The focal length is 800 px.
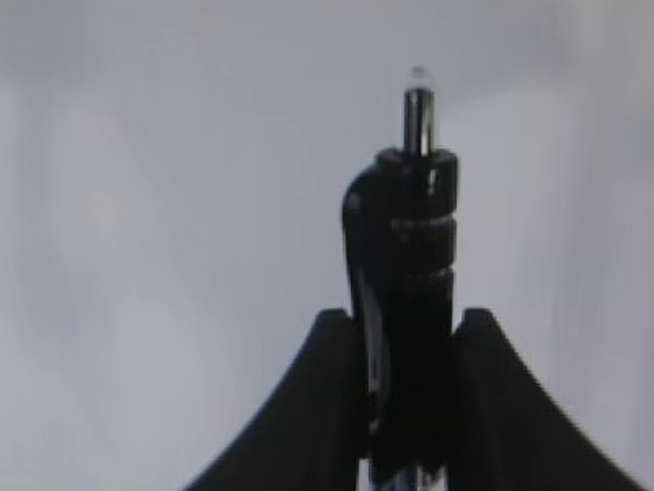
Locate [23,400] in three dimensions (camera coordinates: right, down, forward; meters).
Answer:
(-0.087, 0.044, 0.249)

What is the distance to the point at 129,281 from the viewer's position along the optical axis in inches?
9.45

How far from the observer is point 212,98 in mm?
229

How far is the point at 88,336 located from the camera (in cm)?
24.4

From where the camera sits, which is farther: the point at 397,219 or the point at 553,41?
the point at 553,41

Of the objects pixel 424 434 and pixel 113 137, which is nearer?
pixel 424 434

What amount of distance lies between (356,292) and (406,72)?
0.400 feet

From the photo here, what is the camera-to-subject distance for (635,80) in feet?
0.711

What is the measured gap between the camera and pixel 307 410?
0.294ft

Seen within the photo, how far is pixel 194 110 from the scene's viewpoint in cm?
23.0

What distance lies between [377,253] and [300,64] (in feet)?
0.418

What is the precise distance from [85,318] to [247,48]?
0.298ft

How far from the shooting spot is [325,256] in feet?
0.765

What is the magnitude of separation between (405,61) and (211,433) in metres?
0.121

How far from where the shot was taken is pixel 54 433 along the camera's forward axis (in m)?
0.249

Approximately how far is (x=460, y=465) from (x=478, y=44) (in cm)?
14.6

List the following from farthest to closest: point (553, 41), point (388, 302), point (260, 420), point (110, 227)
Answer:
point (110, 227) → point (553, 41) → point (388, 302) → point (260, 420)

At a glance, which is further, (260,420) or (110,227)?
(110,227)

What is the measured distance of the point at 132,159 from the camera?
23.4 centimetres

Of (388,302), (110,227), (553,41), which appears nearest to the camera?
(388,302)

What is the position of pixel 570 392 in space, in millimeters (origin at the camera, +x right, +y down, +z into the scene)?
(71, 43, 233)

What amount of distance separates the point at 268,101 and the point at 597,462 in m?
0.167

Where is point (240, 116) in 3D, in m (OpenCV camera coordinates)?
(-0.025, -0.037, 0.229)
